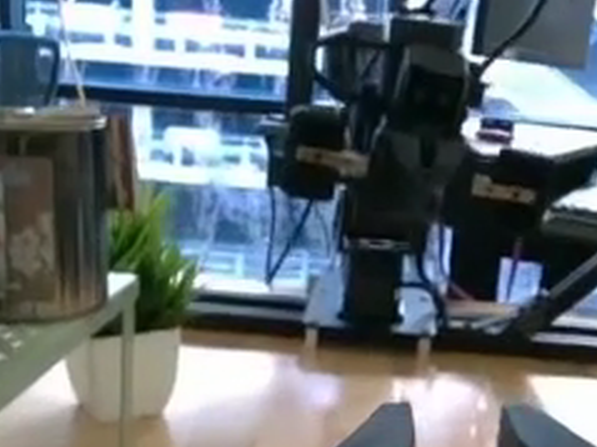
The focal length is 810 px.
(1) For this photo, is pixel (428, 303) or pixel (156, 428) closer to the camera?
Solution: pixel (156, 428)
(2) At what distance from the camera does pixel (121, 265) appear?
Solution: 0.561 metres
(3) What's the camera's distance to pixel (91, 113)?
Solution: 0.399 metres
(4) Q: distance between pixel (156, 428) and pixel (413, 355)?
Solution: 0.271 metres
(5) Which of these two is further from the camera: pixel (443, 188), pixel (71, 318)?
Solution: pixel (443, 188)
